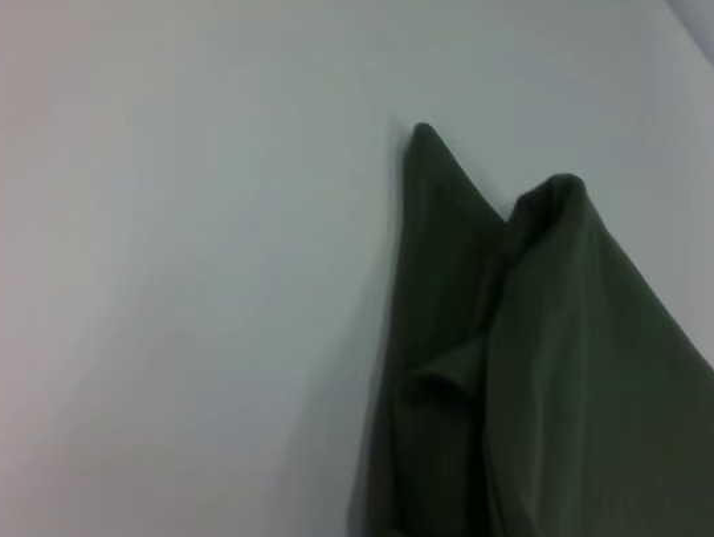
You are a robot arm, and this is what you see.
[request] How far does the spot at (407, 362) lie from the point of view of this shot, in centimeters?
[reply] 25.1
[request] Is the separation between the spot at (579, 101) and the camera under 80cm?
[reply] yes
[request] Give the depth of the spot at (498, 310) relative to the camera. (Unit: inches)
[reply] 11.6
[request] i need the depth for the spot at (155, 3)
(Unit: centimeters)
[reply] 23.5
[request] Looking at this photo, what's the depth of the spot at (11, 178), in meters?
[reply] 0.172
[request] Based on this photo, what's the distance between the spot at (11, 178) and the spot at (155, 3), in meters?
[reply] 0.087
